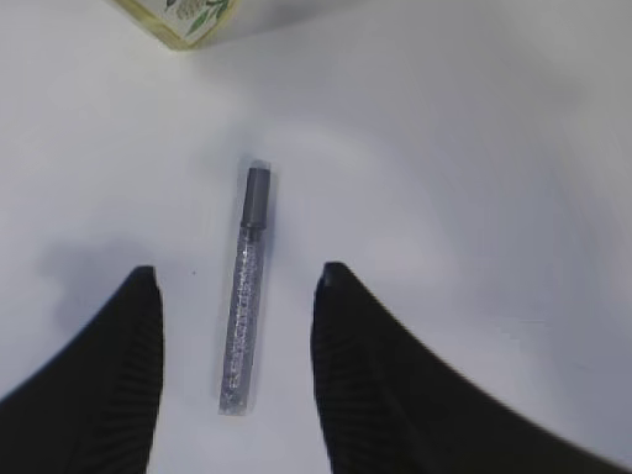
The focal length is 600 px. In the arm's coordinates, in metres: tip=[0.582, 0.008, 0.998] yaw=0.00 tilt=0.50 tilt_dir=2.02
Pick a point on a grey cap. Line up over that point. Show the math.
Grey cap: at (257, 193)
Spot straight below the gripper: (316, 208)
Gap right in the image ≈ -0.031 m
Gap up in the image ≈ 0.009 m
Image right, in the arm's axes = (cos(yaw), sin(yaw)) = (cos(0.00), sin(0.00)) = (1.000, 0.000)
Image up, in the arm's axes = (-sin(yaw), cos(yaw)) = (0.000, 1.000)
Move = gap right × image right + gap up × image up = -0.031 × (1.000, 0.000) + 0.009 × (0.000, 1.000) = (-0.031, 0.009) m
Goal = tip + move = (0.582, 0.008) + (-0.031, 0.009) = (0.551, 0.017) m
Distance to move = √((-0.031)² + 0.009²) = 0.032 m
Lined up to begin with (within 0.02 m)? 0.032 ≥ 0.02, so no
